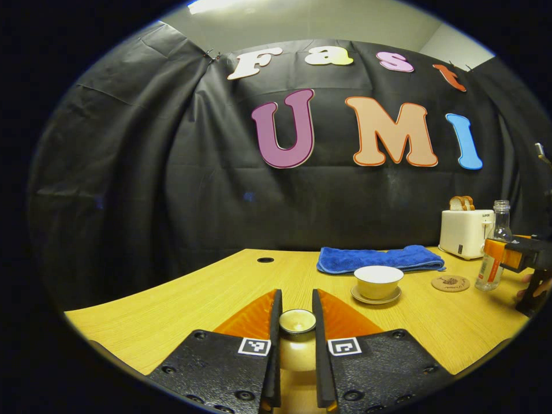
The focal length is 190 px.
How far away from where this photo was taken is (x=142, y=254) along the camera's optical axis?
20.24 inches

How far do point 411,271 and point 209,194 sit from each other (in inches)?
28.64

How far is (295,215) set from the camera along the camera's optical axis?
65.6cm

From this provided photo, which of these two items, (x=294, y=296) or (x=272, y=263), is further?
(x=272, y=263)

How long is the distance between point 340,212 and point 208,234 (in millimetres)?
502

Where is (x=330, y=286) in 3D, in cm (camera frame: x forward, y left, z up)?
(33.6, -10.8, -18.5)

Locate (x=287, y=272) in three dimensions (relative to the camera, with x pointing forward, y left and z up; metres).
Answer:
(0.441, -0.027, -0.188)

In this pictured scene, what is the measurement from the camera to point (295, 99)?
0.518 m

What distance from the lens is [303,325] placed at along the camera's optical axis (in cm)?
9.6

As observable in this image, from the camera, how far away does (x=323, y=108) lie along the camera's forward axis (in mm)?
591

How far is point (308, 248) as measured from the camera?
648 mm

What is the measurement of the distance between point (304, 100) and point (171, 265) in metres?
0.813

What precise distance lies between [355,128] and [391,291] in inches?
23.30

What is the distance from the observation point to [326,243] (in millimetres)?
626

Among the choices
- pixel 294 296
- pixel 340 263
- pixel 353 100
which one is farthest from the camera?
pixel 353 100

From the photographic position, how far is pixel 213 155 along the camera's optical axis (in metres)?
0.701

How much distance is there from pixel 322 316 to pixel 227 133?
2.572 ft

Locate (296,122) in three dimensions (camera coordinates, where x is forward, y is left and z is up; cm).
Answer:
(54.3, -5.9, 31.5)

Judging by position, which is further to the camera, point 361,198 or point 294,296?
point 361,198

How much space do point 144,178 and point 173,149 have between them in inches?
6.53

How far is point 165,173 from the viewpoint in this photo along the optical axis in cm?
58.5

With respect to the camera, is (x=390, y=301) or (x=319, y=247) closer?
(x=390, y=301)

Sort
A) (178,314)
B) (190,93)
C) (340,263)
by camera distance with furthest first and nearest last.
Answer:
(190,93) → (340,263) → (178,314)
